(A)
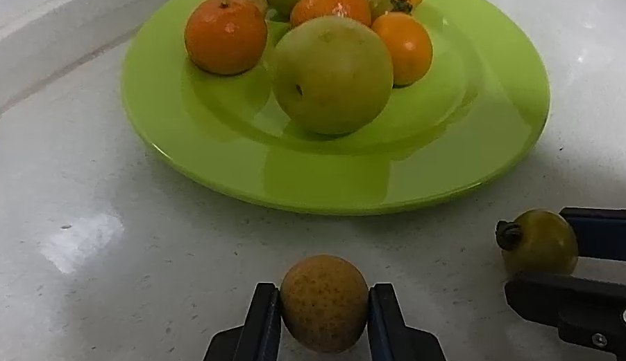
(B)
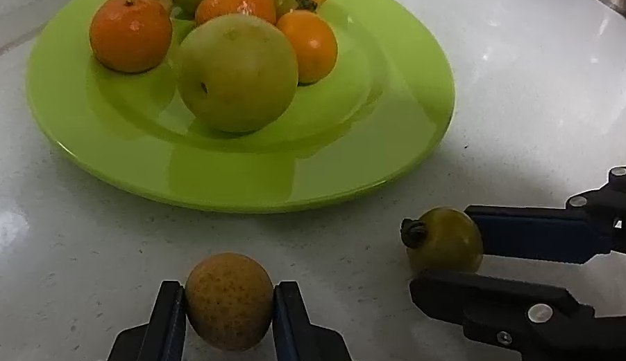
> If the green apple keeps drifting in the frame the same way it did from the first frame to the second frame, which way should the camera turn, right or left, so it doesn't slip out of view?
left
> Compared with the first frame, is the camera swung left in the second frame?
no
